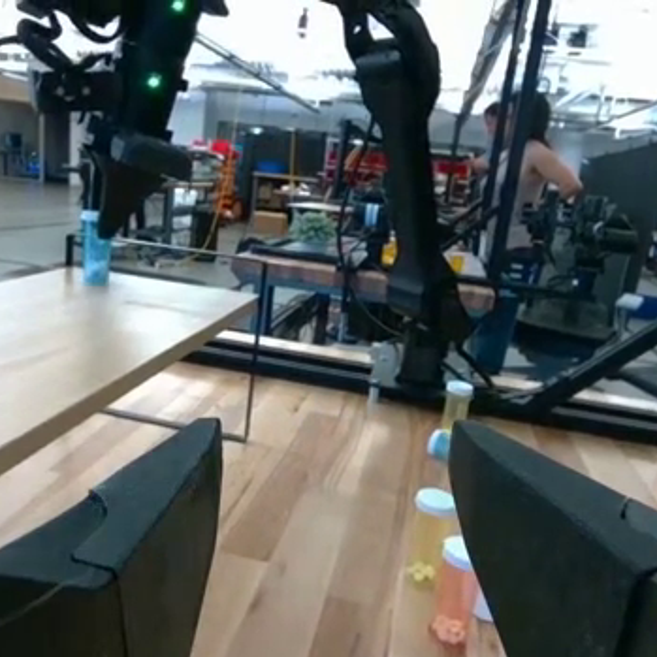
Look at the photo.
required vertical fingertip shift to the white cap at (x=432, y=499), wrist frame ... down 176 millimetres
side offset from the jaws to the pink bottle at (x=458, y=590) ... right 85 millimetres
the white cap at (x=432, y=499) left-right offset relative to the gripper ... right 80 millimetres
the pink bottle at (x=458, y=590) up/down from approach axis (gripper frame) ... down 197 millimetres
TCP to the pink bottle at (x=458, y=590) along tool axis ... 184 millimetres
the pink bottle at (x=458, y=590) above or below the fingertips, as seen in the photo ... below
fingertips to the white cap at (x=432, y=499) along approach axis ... 243 millimetres
